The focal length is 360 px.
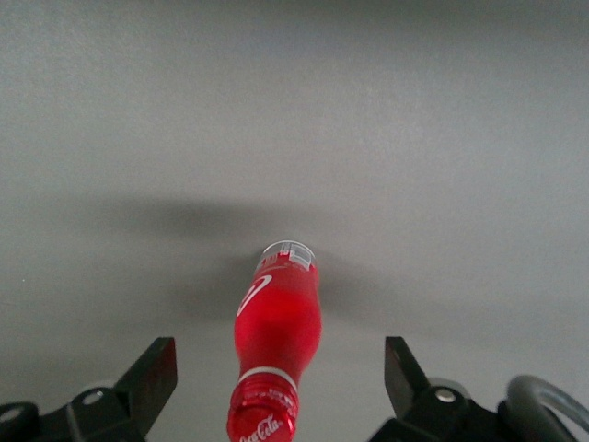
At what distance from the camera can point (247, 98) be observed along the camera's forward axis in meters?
0.269

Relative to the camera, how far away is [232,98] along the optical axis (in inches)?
10.60

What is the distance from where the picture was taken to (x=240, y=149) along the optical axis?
0.277 meters

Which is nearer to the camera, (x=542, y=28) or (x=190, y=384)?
(x=542, y=28)

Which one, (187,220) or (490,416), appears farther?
(187,220)

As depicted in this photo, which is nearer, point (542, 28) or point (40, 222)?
point (542, 28)

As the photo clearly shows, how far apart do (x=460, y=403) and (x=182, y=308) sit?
0.258 m

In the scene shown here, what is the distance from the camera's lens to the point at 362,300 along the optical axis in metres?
0.304

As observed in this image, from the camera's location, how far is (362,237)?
292 millimetres

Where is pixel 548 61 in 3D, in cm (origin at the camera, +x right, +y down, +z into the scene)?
(18.7, -12.0, 26.4)

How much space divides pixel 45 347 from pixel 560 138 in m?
0.468

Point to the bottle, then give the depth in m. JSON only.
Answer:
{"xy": [277, 342], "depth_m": 0.166}

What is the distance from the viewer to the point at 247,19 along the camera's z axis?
0.258 metres

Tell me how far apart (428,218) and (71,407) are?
26.1cm

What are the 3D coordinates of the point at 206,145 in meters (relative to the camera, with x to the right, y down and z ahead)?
(-0.072, -0.059, 0.277)

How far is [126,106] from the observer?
10.64 inches

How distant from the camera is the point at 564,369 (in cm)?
31.8

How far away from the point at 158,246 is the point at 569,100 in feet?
1.128
